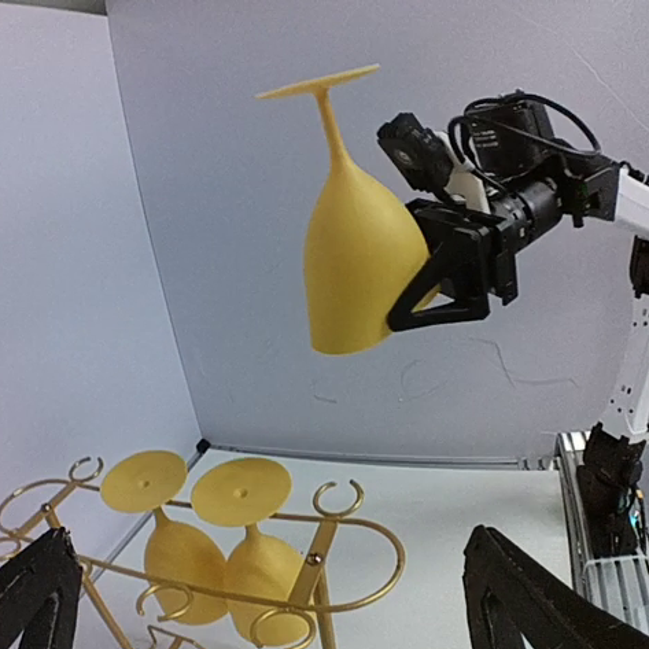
Compared with the jaws, is the gold rack seen at column 310, row 586 on the left or the right?
right
From this vantage point, how far off is the gold rack seen at column 310, row 586 (inches)? Leave out the unit.
9.2
Give the up/down error between the gripper's forward axis and the gold rack seen at column 310, row 586, measured in the wrist camera view. Answer in inches. Leave out the unit. Use signs: + is up.
-5.8
